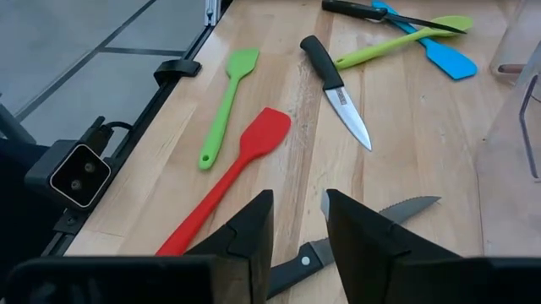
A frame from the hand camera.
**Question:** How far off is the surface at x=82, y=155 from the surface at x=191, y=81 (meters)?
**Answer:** around 0.163 m

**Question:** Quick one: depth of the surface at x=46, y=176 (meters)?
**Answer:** around 0.206 m

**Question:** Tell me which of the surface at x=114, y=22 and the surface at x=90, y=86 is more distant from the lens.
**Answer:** the surface at x=114, y=22

